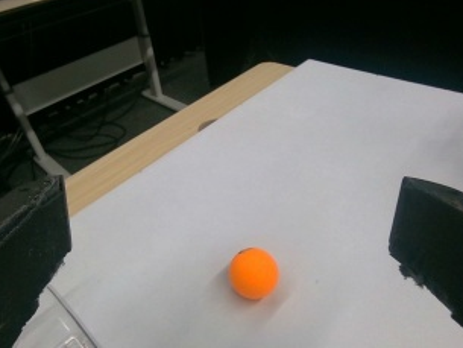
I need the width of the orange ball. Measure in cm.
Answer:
Roughly 3.9 centimetres
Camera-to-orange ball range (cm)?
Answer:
Roughly 26.0 centimetres
